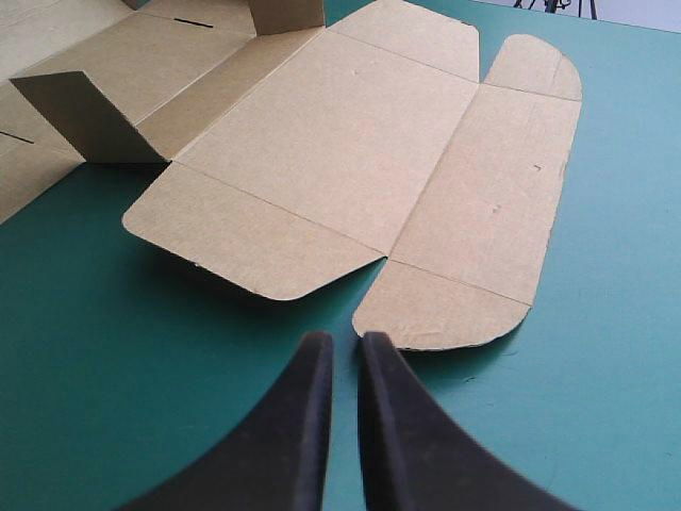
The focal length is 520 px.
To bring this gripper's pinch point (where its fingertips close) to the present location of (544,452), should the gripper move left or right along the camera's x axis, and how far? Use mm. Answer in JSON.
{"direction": "right", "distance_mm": 89}

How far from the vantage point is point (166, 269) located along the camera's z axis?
30.4cm

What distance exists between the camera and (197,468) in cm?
6.8

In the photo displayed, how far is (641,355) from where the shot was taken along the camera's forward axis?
27.0cm

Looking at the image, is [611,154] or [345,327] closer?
[345,327]

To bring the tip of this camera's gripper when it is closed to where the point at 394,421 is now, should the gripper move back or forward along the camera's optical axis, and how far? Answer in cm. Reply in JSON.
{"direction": "back", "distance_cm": 4.1}

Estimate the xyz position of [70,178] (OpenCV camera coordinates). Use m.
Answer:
(-0.184, -0.036, 0.363)

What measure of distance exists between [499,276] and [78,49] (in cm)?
43.4

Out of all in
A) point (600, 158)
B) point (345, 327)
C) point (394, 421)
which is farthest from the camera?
point (600, 158)

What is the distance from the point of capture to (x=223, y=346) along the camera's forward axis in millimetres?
266

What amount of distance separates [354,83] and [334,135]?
0.070 metres

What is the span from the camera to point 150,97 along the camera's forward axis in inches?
16.93

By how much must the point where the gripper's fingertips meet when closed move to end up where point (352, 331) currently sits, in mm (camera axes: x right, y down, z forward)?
(6, 20, 146)

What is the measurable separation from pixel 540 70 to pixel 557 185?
16.2 centimetres

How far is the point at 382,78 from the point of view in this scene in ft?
1.410

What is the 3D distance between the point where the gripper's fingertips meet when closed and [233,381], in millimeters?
144

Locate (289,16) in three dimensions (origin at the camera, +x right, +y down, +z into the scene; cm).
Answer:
(-4.5, -19.4, 48.0)

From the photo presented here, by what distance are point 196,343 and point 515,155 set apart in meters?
0.256

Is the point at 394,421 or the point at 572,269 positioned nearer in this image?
the point at 394,421

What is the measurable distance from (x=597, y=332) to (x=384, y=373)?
0.225 m

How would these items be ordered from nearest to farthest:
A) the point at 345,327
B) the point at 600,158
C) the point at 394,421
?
the point at 394,421 < the point at 345,327 < the point at 600,158

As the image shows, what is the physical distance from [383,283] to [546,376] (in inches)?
3.63

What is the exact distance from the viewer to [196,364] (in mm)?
259

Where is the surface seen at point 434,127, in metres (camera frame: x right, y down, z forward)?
(0.072, -0.078, 0.398)

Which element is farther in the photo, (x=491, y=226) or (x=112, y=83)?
(x=112, y=83)

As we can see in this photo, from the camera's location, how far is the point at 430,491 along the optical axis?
6.3cm

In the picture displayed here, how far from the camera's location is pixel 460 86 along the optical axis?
440mm
